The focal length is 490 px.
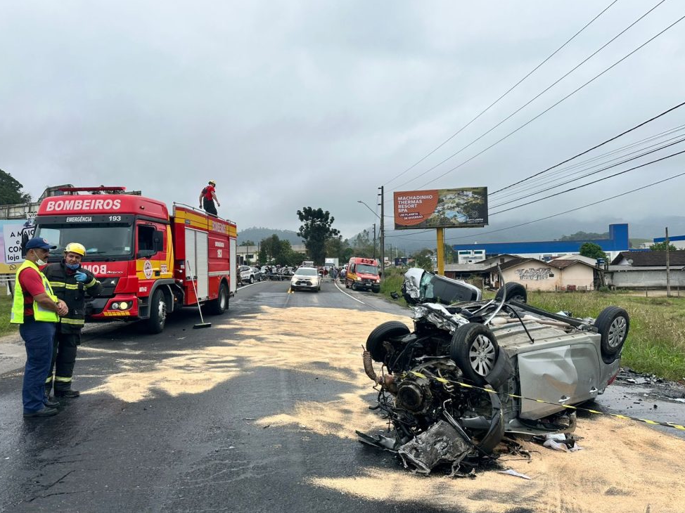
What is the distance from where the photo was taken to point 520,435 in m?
4.94

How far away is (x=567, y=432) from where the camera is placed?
4.92m

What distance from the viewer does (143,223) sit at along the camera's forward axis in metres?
10.6

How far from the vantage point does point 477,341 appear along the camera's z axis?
14.4ft

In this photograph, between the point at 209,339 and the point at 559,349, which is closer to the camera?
the point at 559,349

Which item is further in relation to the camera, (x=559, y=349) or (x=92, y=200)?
(x=92, y=200)

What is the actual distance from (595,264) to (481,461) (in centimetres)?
5962

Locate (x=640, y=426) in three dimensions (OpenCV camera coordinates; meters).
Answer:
(3.32, 1.90, 5.47)

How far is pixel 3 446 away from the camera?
4.51 meters

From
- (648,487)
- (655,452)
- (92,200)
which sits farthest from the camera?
(92,200)

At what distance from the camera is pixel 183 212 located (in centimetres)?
1240

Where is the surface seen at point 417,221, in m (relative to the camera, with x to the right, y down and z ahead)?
(6.37, -3.01, 41.62)

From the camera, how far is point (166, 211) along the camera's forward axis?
11.8 metres

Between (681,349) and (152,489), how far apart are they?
30.9 ft

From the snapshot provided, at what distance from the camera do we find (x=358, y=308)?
20.4 meters

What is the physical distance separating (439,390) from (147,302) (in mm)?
7907

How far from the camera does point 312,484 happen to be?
382 cm

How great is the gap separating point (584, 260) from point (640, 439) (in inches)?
2223

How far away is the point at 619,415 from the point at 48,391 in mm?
6909

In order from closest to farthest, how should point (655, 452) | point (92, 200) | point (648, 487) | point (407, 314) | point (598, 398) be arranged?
point (648, 487)
point (655, 452)
point (598, 398)
point (92, 200)
point (407, 314)

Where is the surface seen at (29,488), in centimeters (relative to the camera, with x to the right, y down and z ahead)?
(-236, 176, 368)

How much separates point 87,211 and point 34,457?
23.0 ft
